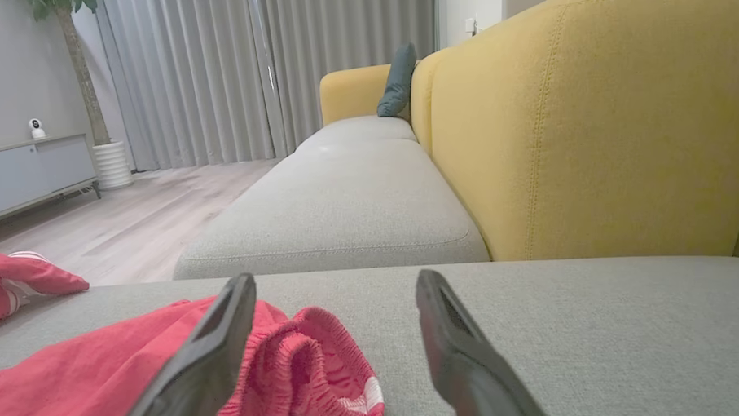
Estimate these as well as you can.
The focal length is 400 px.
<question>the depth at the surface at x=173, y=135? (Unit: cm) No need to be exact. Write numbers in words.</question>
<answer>three hundred ninety centimetres</answer>
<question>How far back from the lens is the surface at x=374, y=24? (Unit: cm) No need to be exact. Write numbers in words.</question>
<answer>three hundred sixty-five centimetres</answer>
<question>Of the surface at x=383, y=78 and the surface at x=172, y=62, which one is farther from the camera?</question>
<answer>the surface at x=172, y=62</answer>
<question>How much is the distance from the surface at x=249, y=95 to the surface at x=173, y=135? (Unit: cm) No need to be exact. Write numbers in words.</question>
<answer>eighty-nine centimetres</answer>
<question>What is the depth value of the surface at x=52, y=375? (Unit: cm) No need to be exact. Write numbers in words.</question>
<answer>twenty-four centimetres</answer>
